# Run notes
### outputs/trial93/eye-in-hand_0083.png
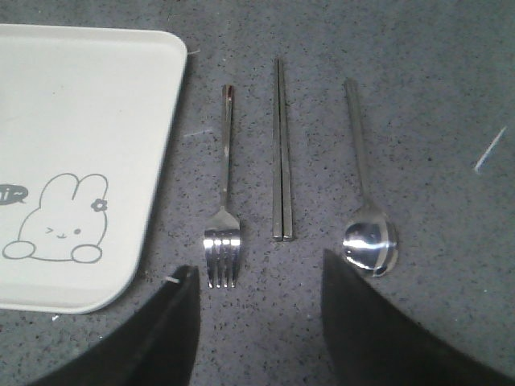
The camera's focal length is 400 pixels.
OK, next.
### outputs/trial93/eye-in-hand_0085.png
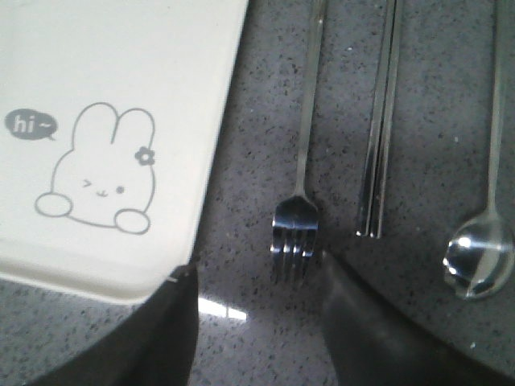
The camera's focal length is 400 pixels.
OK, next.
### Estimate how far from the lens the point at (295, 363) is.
approximately 216 millimetres

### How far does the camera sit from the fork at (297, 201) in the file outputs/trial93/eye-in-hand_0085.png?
approximately 222 millimetres

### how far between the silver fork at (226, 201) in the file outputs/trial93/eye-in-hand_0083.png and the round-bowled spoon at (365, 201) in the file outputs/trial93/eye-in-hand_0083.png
approximately 102 millimetres

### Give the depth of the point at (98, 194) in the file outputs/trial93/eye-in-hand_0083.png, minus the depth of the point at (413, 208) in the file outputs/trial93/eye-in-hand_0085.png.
70 millimetres

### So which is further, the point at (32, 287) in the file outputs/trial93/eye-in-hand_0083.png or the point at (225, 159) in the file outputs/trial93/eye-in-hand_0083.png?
the point at (225, 159) in the file outputs/trial93/eye-in-hand_0083.png

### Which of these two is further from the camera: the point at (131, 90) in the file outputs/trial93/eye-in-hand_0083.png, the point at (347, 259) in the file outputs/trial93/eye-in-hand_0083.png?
the point at (131, 90) in the file outputs/trial93/eye-in-hand_0083.png

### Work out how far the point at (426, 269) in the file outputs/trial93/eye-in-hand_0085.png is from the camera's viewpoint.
approximately 220 millimetres

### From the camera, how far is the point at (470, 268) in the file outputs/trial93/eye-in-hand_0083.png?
approximately 264 millimetres

